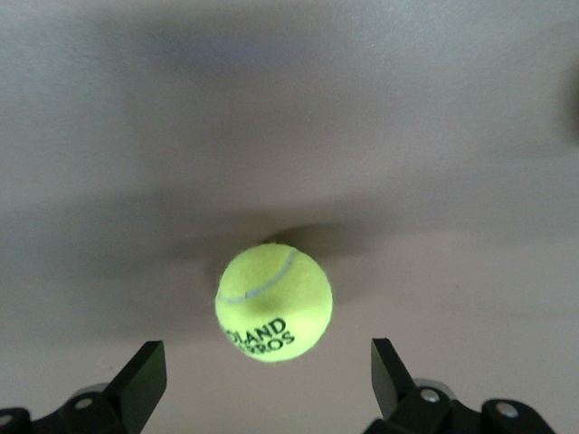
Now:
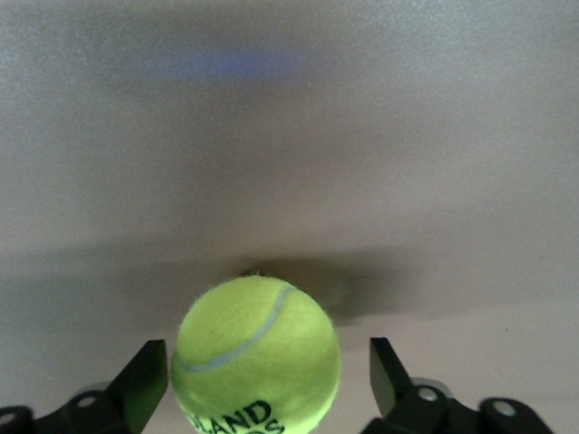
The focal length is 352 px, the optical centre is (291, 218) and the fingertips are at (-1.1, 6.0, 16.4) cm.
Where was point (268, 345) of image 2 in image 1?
[283, 284]
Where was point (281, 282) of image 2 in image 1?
[291, 247]
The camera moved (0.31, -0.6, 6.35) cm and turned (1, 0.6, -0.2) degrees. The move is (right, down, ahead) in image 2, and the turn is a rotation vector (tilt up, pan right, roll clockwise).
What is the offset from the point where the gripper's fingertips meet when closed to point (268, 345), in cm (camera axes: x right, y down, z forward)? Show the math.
Same point in image 1: (283, 284)
Lens distortion: small
Corrected for the turn = (283, 284) rotated by (-1, -0.6, 0.2) degrees = (279, 290)
Parallax in y = 290 - 345 = -55 px
Pixels from centre = 290 - 218 = 72 px
Depth = (focal length × move down - pixels from centre × move ahead) / parallax = (352 × (-0.6) - 72 × 6.35) / (-55) = (-211.2 - 457.2) / (-55) = -668.4 / (-55) = 12.2 cm
Right of the camera = (x - centre x) × depth / focal length = (268 - 291) × 12.2 / 352 = -0.8 cm
Down from the camera = (y - centre y) × depth / focal length = (345 - 218) × 12.2 / 352 = 4.4 cm
Offset = (right, down, depth) - fingertips = (-0.8, 4.4, 12.2) - (-1.1, 6.0, 16.4) = (0.3, -1.6, -4.2) cm
Would closing now pinch that exact spot? no
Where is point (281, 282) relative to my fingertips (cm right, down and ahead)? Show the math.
Same point in image 1: (291, 247)
Lens distortion: small
Corrected for the turn = (291, 247) rotated by (-1, -0.6, 0.2) degrees = (287, 253)
Parallax in y = 253 - 282 = -29 px
Pixels from centre = 253 - 218 = 35 px
Depth = (focal length × move down - pixels from centre × move ahead) / parallax = (352 × (-0.6) - 35 × 6.35) / (-29) = (-211.2 - 222.25) / (-29) = -433.45 / (-29) = 14.9 cm
Right of the camera = (x - centre x) × depth / focal length = (281 - 291) × 14.9 / 352 = -0.4 cm
Down from the camera = (y - centre y) × depth / focal length = (282 - 218) × 14.9 / 352 = 2.7 cm
Offset = (right, down, depth) - fingertips = (-0.4, 2.7, 14.9) - (-1.1, 6.0, 16.4) = (0.7, -3.3, -1.5) cm
Would closing now pinch that exact spot? no
